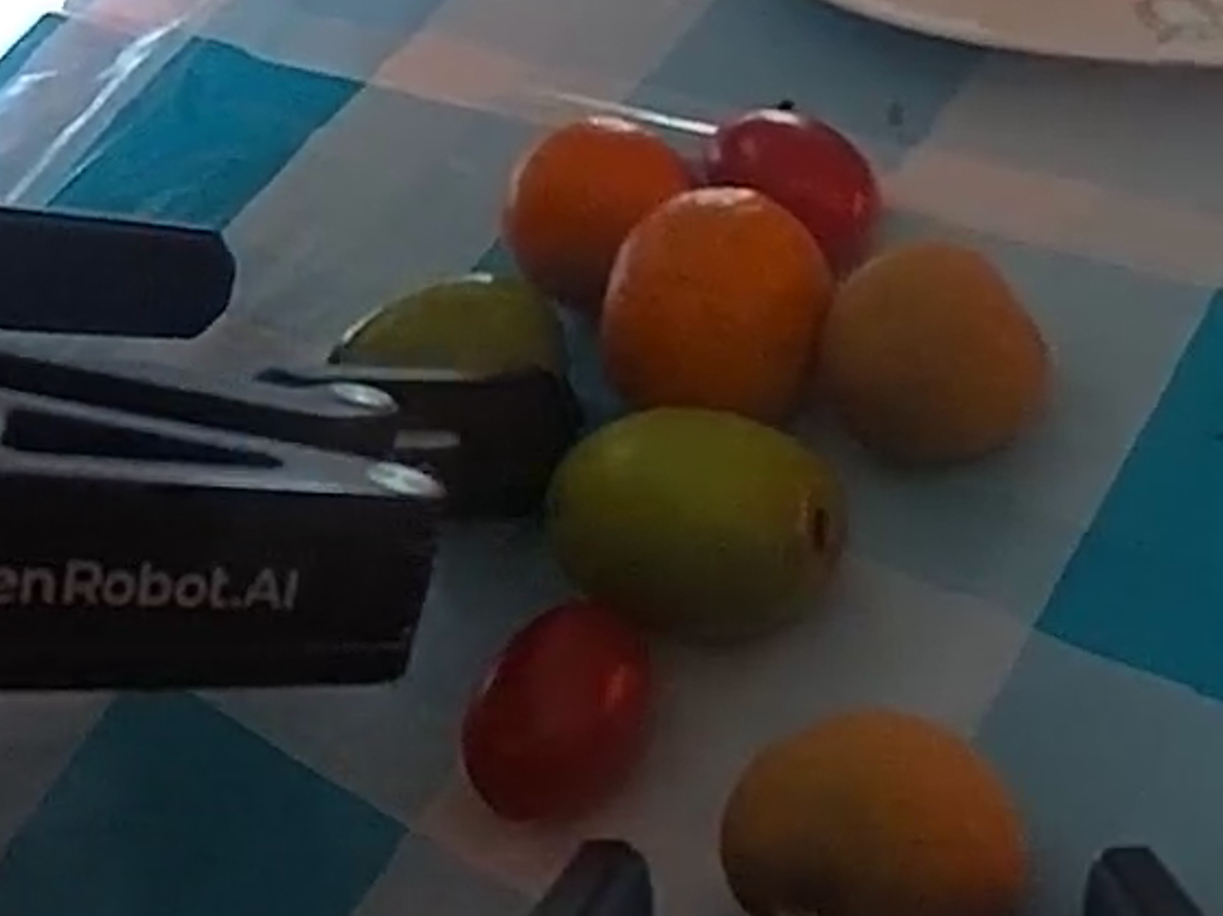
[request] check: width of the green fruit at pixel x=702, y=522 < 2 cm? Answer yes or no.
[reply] no
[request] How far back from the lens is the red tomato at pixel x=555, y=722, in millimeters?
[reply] Roughly 183 mm from the viewpoint.
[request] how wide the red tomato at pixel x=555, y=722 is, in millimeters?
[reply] Something like 20 mm.
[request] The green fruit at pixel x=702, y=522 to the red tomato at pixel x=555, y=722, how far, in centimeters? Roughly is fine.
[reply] 3 cm or so.
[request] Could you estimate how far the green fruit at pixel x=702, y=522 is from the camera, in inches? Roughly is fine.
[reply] I'd say 7 in.
